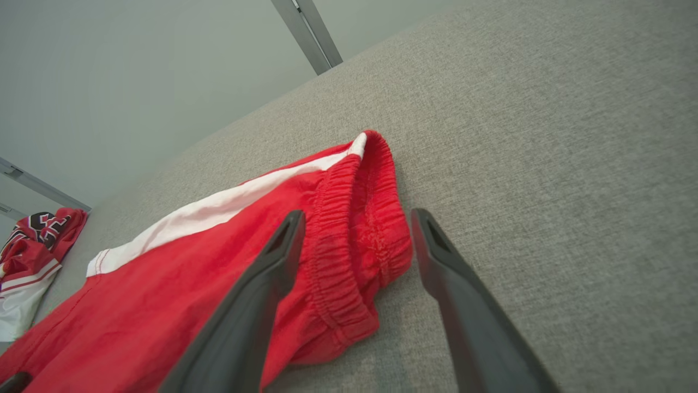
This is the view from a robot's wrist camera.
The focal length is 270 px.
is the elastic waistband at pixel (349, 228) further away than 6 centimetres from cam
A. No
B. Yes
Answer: B. Yes
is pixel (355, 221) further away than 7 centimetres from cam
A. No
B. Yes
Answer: B. Yes
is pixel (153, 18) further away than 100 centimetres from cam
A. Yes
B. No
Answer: B. No
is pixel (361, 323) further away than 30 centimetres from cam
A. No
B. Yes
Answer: A. No
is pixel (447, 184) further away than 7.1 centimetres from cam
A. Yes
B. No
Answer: A. Yes
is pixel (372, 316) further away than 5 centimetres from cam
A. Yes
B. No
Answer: A. Yes
